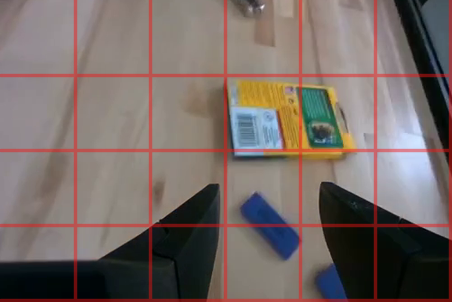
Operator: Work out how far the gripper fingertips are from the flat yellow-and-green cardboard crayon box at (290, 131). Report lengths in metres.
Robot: 0.147
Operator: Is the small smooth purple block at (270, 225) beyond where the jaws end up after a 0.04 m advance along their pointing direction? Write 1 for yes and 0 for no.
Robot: 1
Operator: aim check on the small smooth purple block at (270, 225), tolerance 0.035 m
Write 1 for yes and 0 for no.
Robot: 0
